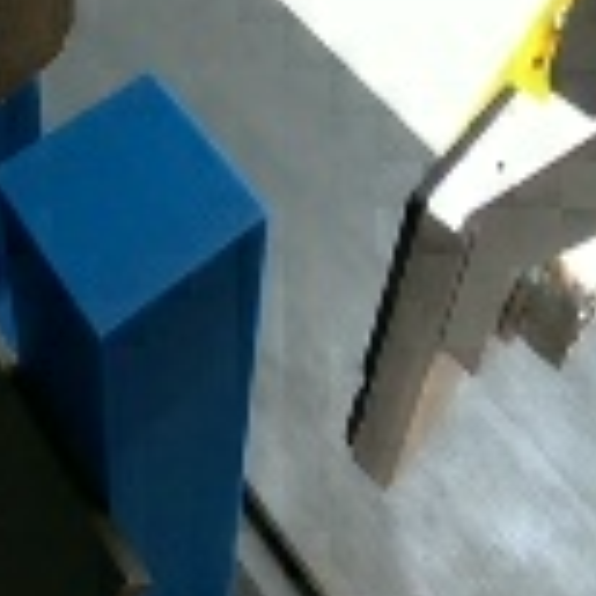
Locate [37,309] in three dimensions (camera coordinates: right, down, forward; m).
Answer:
(-0.040, 0.001, 0.135)

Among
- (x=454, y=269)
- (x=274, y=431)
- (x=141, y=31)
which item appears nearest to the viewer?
(x=454, y=269)

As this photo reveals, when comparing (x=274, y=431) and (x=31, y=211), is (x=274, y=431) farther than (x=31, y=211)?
Yes

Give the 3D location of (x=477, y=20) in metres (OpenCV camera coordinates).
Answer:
(0.114, -0.136, 0.641)

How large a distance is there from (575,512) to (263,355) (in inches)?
5.62

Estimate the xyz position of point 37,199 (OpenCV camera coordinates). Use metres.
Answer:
(-0.038, -0.011, 0.130)

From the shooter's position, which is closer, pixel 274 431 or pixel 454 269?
pixel 454 269

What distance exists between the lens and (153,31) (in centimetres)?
53.5

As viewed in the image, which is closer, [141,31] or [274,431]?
[274,431]

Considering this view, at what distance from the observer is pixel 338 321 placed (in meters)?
0.442

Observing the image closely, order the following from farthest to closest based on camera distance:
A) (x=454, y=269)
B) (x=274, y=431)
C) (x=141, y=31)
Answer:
(x=141, y=31) > (x=274, y=431) > (x=454, y=269)

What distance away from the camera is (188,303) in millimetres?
130

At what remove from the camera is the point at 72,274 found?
0.124 metres

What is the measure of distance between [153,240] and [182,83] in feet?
1.310

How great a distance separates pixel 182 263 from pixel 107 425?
2.1 centimetres

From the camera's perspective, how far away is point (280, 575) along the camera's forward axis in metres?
0.368

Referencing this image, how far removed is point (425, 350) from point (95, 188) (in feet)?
0.166

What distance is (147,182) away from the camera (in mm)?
133

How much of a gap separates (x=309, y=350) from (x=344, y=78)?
0.158m

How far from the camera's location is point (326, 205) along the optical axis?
19.01 inches

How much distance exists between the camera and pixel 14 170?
5.23 inches

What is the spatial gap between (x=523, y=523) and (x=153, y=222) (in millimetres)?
304

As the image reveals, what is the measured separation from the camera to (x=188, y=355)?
137 millimetres
